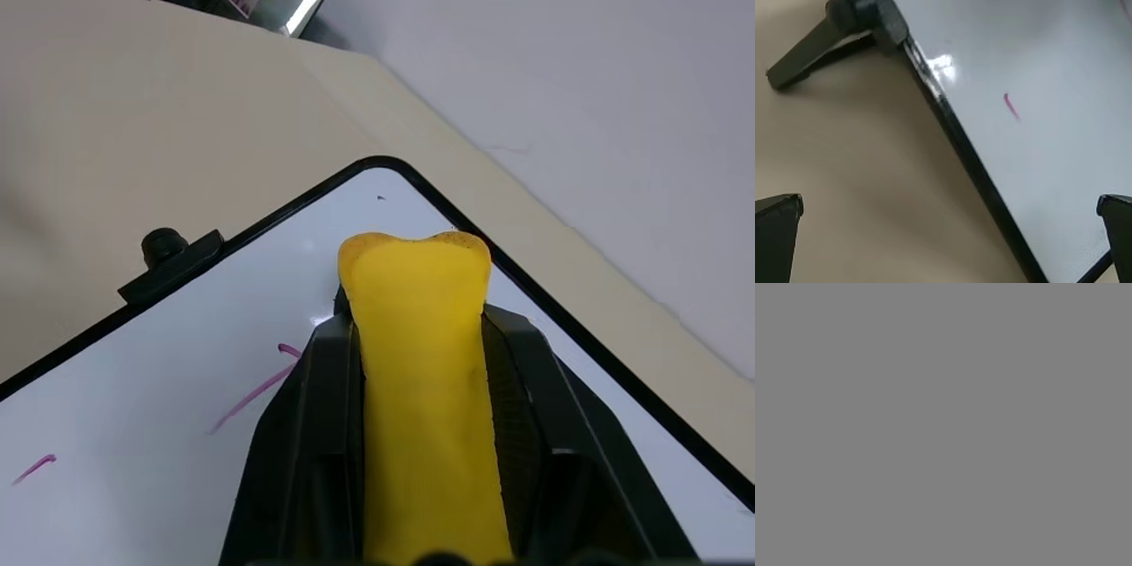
ok so the surface at [1009, 241] and the surface at [1026, 23], which one is further away from the camera in this shot
A) the surface at [1026, 23]
B) the surface at [1009, 241]
Answer:
A)
Verify: the surface at [1034, 217] has smaller depth from the camera than the surface at [1096, 37].
A) Yes
B) No
Answer:
A)
Please report the distance between the lens and the surface at [1051, 34].
A) 291 mm
B) 186 mm
C) 119 mm
Answer:
B)
Please tell me the depth of the surface at [1035, 215] as seen from the camera.
A) 158 mm
B) 105 mm
C) 70 mm
D) 47 mm
Answer:
A)
How far is the surface at [1034, 217] from the surface at [1035, 215]?
Answer:
1 mm
Please tell me the depth of the surface at [950, 23] as seen from the camera.
A) 333 mm
B) 79 mm
C) 162 mm
Answer:
C)
how far is it the surface at [1051, 34] to the surface at [1026, 23]
A) 25 mm
B) 13 mm
Answer:
B)
